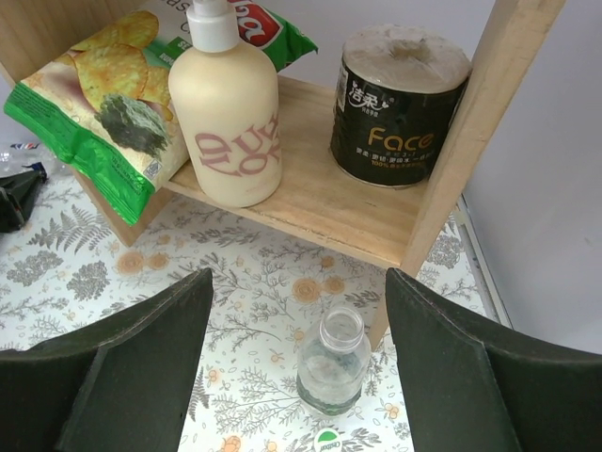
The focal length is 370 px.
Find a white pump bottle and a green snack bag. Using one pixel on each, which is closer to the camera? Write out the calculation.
White pump bottle: pixel (222, 80), depth ≈ 23.8 cm
Green snack bag: pixel (97, 104), depth ≈ 30.9 cm
Compare the depths: 23.8 < 30.9
Closer: white pump bottle
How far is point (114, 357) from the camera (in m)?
0.07
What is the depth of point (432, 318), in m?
0.10
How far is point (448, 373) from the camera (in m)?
0.09
